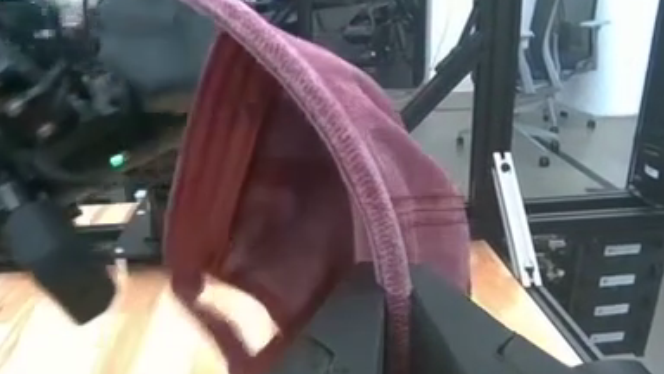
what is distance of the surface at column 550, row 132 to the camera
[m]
around 3.636 meters

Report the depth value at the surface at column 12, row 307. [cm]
around 55.0 centimeters

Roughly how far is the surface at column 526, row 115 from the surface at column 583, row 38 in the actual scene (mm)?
around 611 millimeters

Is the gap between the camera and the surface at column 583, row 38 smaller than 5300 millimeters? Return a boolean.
true

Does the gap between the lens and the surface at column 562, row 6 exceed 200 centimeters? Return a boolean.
true

